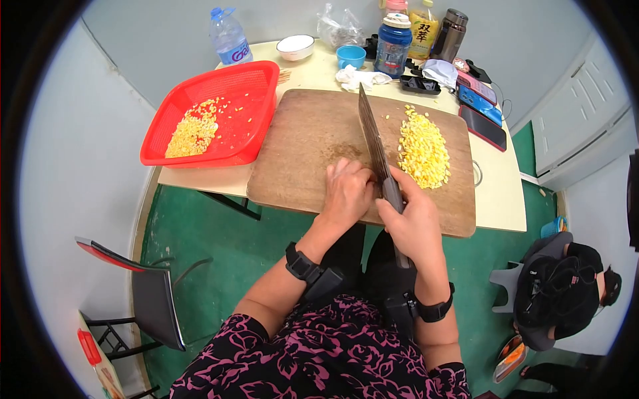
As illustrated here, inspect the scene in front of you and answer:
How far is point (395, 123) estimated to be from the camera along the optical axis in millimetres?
397

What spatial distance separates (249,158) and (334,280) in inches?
10.88

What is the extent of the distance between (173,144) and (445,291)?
0.67 m

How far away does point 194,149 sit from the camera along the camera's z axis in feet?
1.37

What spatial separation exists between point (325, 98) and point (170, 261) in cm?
145.2

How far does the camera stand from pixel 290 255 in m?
0.31

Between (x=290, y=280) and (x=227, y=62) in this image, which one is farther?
(x=227, y=62)

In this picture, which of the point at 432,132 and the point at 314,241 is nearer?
the point at 314,241

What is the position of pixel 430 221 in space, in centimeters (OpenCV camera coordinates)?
(11.0, 2.3, 21.3)

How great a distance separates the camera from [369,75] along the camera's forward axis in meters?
0.45

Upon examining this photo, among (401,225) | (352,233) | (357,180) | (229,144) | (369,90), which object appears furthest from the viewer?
(352,233)

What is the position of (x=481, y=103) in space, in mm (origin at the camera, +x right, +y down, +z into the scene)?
(432, -285, 430)

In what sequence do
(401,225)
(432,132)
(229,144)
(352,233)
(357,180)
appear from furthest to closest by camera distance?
(352,233) → (229,144) → (432,132) → (357,180) → (401,225)

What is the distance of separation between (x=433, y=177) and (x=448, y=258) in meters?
0.96

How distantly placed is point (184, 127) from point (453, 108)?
29.01 inches

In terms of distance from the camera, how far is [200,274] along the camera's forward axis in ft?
3.39

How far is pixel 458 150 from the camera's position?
375 millimetres

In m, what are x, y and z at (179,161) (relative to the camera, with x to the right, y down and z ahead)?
(-0.387, -0.101, 0.403)

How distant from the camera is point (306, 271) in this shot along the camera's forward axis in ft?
0.98

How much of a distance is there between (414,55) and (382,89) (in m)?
0.23

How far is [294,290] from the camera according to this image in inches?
11.73

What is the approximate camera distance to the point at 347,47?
46.3 centimetres
